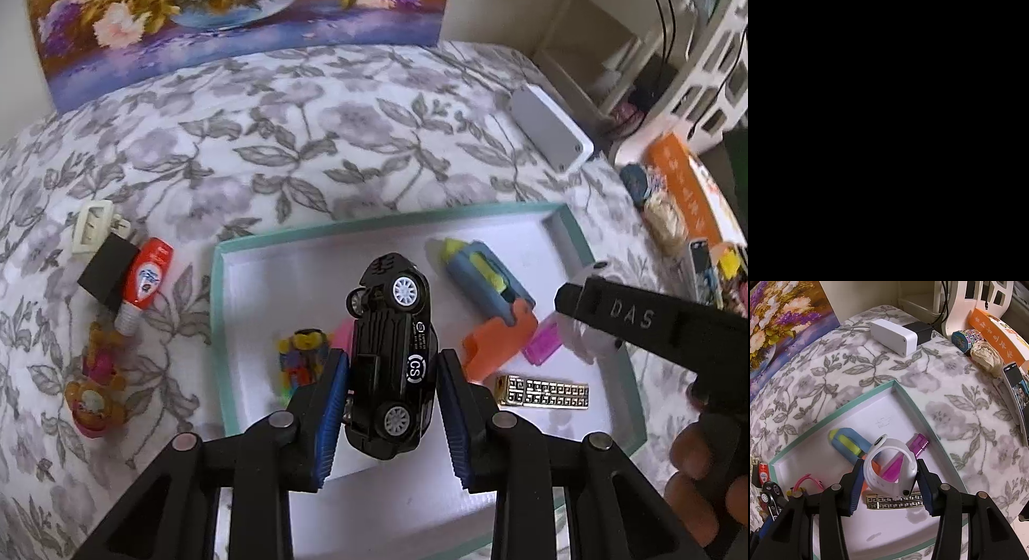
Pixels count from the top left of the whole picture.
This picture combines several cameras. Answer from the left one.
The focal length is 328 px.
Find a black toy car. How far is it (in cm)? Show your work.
Location: (391, 350)
Endpoints: (350, 354), (436, 357)
Apparent size = sqrt((436 - 350)^2 + (357 - 354)^2) = 86 px
Real size ≈ 2.9 cm
Depth = focal length * real size / apparent size = 328 * 2.9 / 86 = 11.1 cm
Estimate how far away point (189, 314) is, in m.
0.199
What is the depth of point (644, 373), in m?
0.238
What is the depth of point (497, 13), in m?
0.408
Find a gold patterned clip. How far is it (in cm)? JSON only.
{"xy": [542, 392], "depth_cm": 19.9}
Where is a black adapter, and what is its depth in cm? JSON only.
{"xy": [108, 275], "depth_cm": 17.0}
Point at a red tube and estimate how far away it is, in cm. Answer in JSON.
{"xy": [146, 280], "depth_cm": 18.4}
